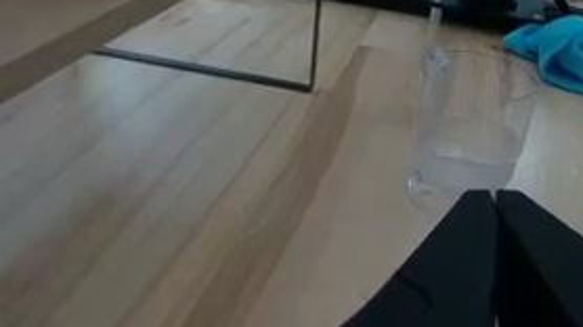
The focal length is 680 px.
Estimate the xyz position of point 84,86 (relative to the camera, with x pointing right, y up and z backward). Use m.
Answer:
(-0.146, 0.057, -0.535)

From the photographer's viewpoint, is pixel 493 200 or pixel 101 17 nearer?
pixel 493 200

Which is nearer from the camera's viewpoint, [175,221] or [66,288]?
[66,288]

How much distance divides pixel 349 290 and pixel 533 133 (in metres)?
0.242

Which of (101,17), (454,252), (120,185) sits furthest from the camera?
(120,185)

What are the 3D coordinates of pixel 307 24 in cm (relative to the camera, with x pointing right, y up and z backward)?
(1.7, 14.0, -68.7)

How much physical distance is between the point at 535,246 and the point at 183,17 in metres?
0.632

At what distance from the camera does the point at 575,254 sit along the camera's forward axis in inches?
3.00

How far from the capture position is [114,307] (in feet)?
1.101

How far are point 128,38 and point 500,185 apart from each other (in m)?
0.353

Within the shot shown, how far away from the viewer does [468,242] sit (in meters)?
0.083

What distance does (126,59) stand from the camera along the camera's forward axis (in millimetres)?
585

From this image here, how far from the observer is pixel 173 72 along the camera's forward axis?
0.567 m

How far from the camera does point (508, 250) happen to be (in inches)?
3.28

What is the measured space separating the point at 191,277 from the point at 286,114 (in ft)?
0.619

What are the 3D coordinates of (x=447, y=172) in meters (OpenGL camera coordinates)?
(0.100, -0.007, -0.427)

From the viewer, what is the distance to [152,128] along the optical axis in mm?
484

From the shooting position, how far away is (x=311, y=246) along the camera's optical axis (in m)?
0.375

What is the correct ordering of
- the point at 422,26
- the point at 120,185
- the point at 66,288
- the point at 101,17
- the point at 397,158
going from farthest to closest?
the point at 422,26 > the point at 397,158 > the point at 120,185 > the point at 66,288 > the point at 101,17

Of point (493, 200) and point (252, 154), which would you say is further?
point (252, 154)

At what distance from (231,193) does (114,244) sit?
0.240 feet

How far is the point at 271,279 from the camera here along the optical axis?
35.2 centimetres

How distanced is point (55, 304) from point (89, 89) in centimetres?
23.6
